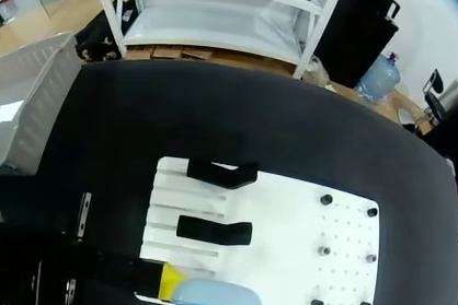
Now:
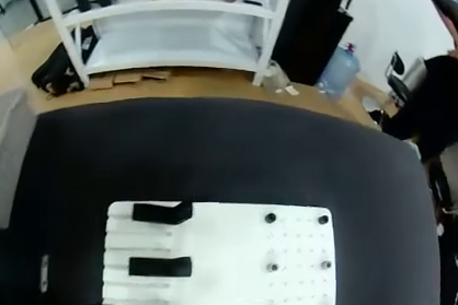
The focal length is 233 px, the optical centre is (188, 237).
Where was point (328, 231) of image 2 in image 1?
[375, 224]
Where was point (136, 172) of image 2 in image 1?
[191, 130]
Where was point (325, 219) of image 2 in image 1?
[374, 212]
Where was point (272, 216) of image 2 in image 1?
[328, 198]
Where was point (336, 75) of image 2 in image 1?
[376, 82]
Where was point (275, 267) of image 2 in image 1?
[326, 251]
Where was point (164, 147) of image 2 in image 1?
[223, 110]
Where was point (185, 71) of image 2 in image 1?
[226, 55]
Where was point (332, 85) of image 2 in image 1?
[371, 91]
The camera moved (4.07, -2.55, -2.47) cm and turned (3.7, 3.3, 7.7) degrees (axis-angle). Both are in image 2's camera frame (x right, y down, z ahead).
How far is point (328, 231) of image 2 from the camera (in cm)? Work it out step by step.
Match in image 1: (375, 224)
Lens distortion: too large to triangulate
Estimated depth: about 27.4 cm
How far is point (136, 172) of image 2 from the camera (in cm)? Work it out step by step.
Match in image 1: (191, 130)
Lens distortion: too large to triangulate
Estimated depth: about 28.9 cm
